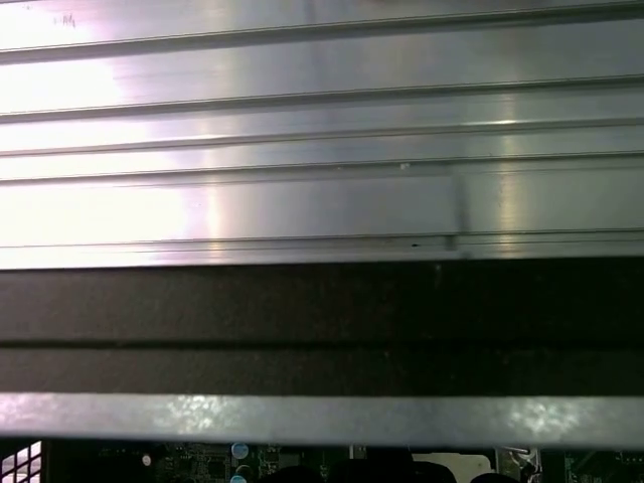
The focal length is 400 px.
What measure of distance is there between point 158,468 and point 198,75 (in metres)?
0.205

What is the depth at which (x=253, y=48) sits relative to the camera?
221mm

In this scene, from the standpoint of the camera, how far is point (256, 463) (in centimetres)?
18.7

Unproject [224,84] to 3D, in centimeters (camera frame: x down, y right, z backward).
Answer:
(-9.0, -5.4, -22.1)

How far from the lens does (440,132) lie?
0.214 m

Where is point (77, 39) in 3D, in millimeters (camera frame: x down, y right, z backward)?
(-119, -141, -229)

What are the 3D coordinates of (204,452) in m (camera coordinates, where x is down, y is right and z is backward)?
(0.099, -0.056, -0.190)

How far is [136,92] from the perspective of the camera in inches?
8.85

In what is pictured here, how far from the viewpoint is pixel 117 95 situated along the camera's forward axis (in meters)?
0.226

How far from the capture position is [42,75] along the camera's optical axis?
0.756 ft

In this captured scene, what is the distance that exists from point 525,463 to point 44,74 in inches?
12.65

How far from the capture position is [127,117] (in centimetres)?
22.6

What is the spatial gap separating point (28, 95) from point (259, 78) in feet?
0.449

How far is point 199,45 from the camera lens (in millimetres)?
224

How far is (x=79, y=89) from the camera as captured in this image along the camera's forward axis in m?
0.227
